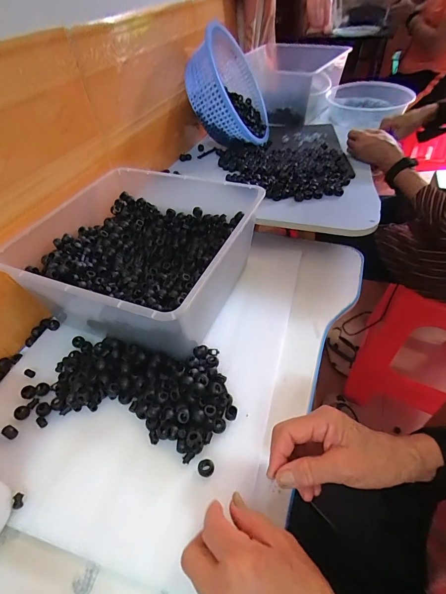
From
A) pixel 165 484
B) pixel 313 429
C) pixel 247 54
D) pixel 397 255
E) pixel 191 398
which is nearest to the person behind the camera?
pixel 313 429

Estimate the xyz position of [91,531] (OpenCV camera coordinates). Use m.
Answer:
(-0.134, 0.240, 0.329)

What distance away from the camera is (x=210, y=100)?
2.424 ft

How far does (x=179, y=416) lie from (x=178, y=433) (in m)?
0.019

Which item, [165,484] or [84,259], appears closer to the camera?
[165,484]

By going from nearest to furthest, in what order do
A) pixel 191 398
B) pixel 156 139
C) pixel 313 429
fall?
pixel 313 429 → pixel 191 398 → pixel 156 139

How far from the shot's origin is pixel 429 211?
0.660 metres

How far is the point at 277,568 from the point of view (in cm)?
22.7

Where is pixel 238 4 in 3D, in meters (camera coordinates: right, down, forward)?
(0.048, -0.921, 1.012)

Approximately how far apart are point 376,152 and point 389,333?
0.501 m

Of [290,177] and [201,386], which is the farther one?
[290,177]

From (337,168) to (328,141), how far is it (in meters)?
0.163

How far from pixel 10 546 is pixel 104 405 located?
0.521 feet

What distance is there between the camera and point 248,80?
919 millimetres

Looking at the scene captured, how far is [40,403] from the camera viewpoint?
42.4 centimetres

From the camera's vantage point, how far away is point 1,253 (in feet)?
1.442

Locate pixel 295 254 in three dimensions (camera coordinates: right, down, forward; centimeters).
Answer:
(14.6, -8.5, 64.6)

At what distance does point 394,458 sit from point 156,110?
3.022 ft

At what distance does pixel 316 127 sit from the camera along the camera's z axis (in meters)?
0.930

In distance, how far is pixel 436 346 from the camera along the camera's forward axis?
1.192m

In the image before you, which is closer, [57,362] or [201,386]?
[201,386]

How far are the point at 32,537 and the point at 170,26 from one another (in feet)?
3.609

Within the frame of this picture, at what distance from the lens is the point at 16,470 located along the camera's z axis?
370 mm
